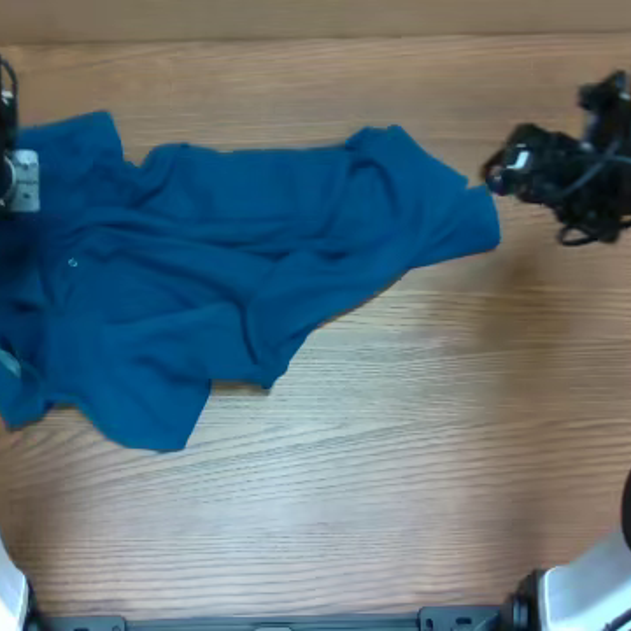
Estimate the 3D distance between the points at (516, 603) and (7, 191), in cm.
60.7
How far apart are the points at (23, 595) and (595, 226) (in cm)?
60.9
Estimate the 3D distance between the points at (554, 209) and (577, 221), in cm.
2.9
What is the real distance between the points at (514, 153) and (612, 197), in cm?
10.2
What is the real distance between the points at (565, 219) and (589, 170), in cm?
6.8
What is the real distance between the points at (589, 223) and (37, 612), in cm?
61.6
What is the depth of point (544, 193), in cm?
72.2
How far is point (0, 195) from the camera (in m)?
0.775
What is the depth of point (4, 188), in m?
0.767
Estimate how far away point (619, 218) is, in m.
0.747
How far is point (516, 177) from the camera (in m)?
0.737
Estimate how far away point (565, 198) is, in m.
0.721
